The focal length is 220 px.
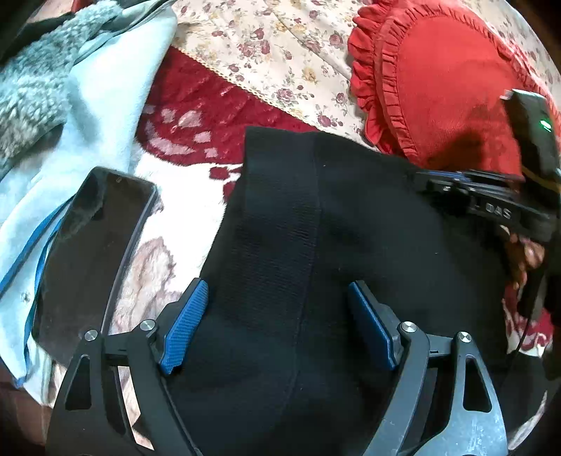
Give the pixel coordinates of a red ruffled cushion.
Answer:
(438, 88)

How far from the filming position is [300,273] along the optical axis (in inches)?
4.53

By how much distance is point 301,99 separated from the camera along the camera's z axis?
0.976 feet

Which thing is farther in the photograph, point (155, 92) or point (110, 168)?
point (155, 92)

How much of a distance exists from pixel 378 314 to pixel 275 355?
5.3 centimetres

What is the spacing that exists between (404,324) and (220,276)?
9.5 cm

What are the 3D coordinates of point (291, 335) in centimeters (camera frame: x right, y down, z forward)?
(0.7, 5.4, 10.1)

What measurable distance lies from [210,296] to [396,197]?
14.9cm

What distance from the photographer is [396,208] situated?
0.145m

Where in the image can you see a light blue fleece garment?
[88,105]

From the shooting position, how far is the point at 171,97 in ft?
0.607

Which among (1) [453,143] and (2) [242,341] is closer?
(2) [242,341]

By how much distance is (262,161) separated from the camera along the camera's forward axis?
13.9cm

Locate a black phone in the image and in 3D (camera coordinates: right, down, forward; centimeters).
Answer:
[98,239], at (-12.8, 0.7, 11.4)

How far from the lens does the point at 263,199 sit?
0.412ft

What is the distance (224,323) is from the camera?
101 mm

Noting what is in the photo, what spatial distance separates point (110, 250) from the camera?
11.5 cm

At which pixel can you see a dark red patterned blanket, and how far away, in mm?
[196, 116], 195 mm

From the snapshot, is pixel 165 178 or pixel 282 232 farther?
pixel 165 178

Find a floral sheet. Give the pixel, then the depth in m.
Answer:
[281,53], 0.266 m

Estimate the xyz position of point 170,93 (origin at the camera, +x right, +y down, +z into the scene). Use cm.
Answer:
(-12.0, -15.2, 18.4)

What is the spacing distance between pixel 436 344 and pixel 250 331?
0.287 feet

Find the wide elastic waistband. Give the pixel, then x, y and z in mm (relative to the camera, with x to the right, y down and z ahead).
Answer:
(277, 210), at (0, -11, 124)
